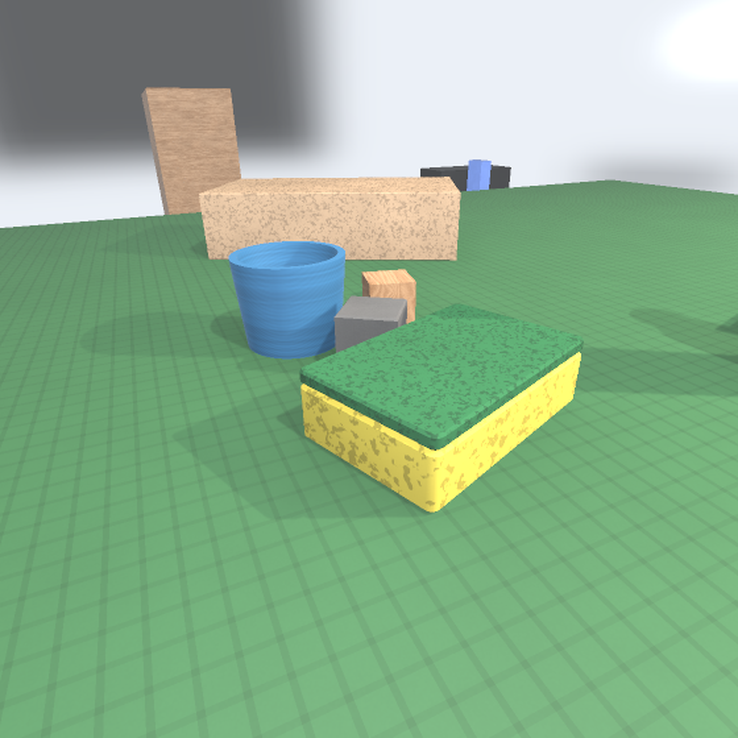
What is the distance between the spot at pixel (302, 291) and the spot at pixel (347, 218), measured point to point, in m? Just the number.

0.214

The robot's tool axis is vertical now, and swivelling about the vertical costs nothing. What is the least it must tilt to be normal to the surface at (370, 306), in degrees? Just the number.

0

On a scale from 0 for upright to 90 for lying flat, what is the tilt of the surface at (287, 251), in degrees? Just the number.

4

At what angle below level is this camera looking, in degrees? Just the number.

27

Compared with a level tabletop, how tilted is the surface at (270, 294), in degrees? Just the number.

85

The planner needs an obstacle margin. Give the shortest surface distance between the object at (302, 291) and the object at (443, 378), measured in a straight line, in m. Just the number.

0.054

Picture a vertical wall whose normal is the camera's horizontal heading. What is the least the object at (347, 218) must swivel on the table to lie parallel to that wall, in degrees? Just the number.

4

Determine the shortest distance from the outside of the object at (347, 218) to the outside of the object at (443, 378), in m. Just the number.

0.209

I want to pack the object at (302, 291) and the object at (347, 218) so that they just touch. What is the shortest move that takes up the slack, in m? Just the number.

0.154

